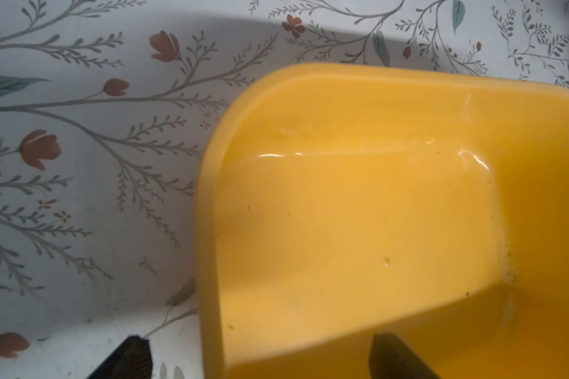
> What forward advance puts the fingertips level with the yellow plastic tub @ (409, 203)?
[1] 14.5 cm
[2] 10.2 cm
[2]
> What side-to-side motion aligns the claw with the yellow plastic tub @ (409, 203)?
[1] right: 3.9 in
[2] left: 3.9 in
[1]
